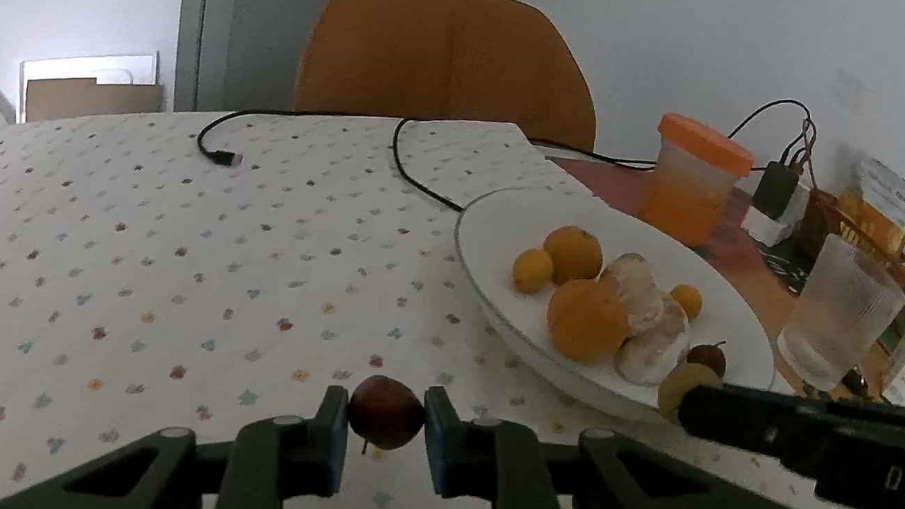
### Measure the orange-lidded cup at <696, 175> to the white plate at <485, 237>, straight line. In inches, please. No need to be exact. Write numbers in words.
Eleven inches

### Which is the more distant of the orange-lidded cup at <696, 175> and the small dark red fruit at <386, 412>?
The orange-lidded cup

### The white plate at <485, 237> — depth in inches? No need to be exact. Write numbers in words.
Twelve inches

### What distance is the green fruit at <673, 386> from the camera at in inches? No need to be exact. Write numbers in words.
Seven inches

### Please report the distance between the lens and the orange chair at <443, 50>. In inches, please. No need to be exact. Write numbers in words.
Twenty-nine inches

